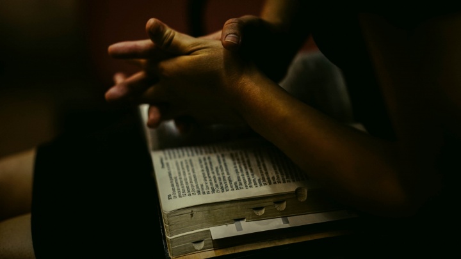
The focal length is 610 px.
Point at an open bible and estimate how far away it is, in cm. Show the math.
Position in the image: (230, 190)
Edges: (153, 172), (353, 217)
Size in the image = sqrt((353 - 153)^2 + (217 - 172)^2) = 205 px
Physical size ≈ 20.0 cm
Depth = focal length * physical size / size in the image = 610 * 20.0 / 205 = 59.5 cm
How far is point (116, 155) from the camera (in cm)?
68.7
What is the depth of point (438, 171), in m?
0.550
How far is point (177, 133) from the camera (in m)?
0.692
